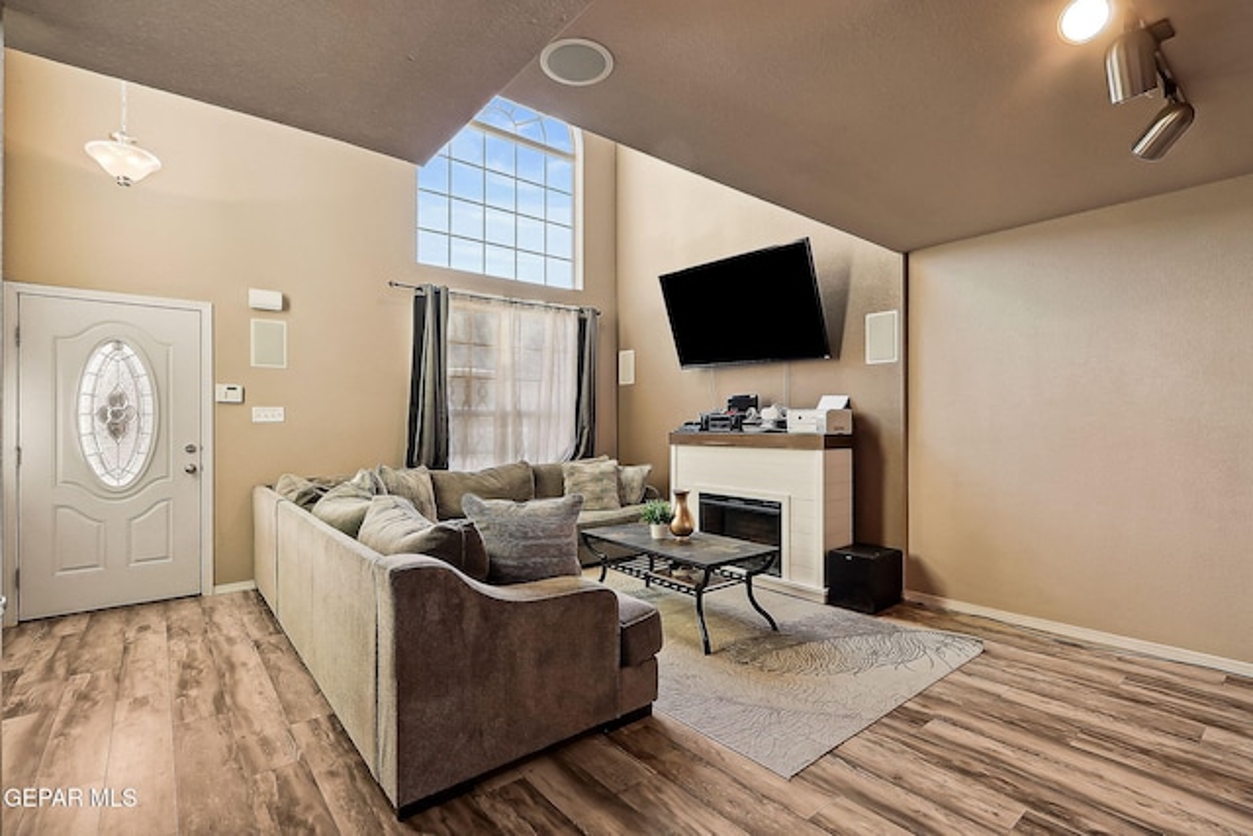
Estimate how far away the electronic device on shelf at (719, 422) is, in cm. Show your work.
Endpoints: (700, 421), (743, 421)
Physical size ≈ 33.9 cm
Apparent size = 743 − 700 = 43 px
Focal length ≈ 630 px
Distance from the camera = focal length × physical size ÷ apparent size = 630 × 33.9 ÷ 43 = 496.7 cm
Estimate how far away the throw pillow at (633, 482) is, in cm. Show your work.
Endpoints: (635, 464), (635, 505)
Physical size ≈ 35.7 cm
Apparent size = 505 − 464 = 41 px
Distance from the camera = focal length × physical size ÷ apparent size = 630 × 35.7 ÷ 41 = 548.6 cm
